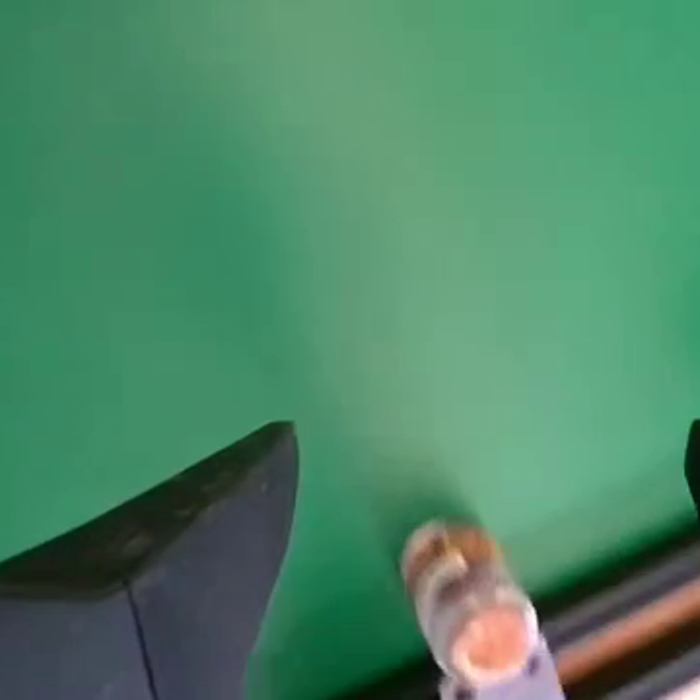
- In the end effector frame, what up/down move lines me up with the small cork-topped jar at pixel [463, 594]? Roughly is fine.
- Down: 111 mm
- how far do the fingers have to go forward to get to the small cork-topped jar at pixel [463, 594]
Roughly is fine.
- Approximately 91 mm
